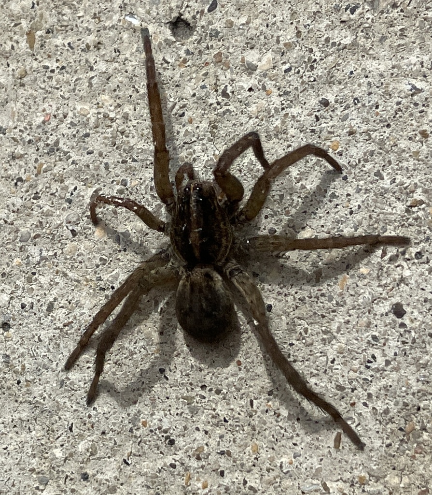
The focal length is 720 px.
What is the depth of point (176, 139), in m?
0.092
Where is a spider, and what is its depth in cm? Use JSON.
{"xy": [210, 251], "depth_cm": 8.6}
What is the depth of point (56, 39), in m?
0.097
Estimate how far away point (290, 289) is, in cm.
8.8
